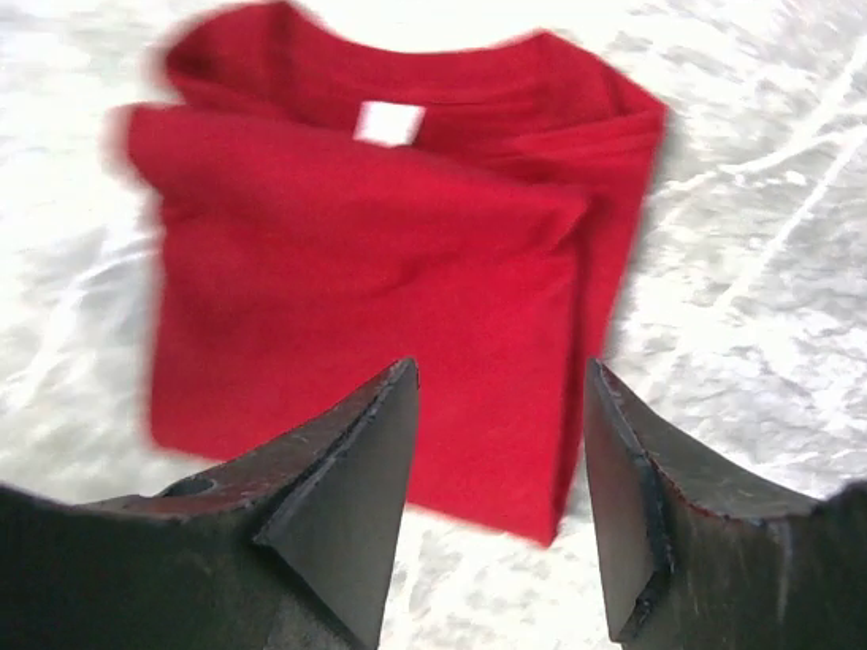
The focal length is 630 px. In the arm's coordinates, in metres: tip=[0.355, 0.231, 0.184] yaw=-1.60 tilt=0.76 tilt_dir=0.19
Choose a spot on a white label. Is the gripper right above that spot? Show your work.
White label: pixel (389, 126)
Spot straight below the gripper: (575, 296)
Gap right in the picture ≈ -0.098 m
Gap up in the picture ≈ 0.081 m
Picture right, in the arm's axes = (cos(yaw), sin(yaw)) = (cos(-1.60), sin(-1.60)) = (-0.029, -1.000)
Picture up, in the arm's axes = (-sin(yaw), cos(yaw)) = (1.000, -0.029)
Move = gap right × picture right + gap up × picture up = -0.098 × (-0.029, -1.000) + 0.081 × (1.000, -0.029) = (0.084, 0.096) m
Target = tip + move = (0.355, 0.231) + (0.084, 0.096) = (0.439, 0.327) m
Distance to move = √(0.084² + 0.096²) = 0.128 m
Lined up (within 0.02 m)? 0.128 ≥ 0.02, so no
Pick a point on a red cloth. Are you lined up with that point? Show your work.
Red cloth: pixel (325, 254)
Spot straight below the gripper: (575, 296)
Gap right in the picture ≈ -0.116 m
Gap up in the picture ≈ 0.019 m
Picture right, in the arm's axes = (cos(yaw), sin(yaw)) = (cos(-1.60), sin(-1.60)) = (-0.029, -1.000)
Picture up, in the arm's axes = (-sin(yaw), cos(yaw)) = (1.000, -0.029)
Move = gap right × picture right + gap up × picture up = -0.116 × (-0.029, -1.000) + 0.019 × (1.000, -0.029) = (0.022, 0.115) m
Target = tip + move = (0.355, 0.231) + (0.022, 0.115) = (0.377, 0.346) m
Distance to move = √(0.022² + 0.115²) = 0.117 m
Lined up (within 0.02 m)? 0.117 ≥ 0.02, so no
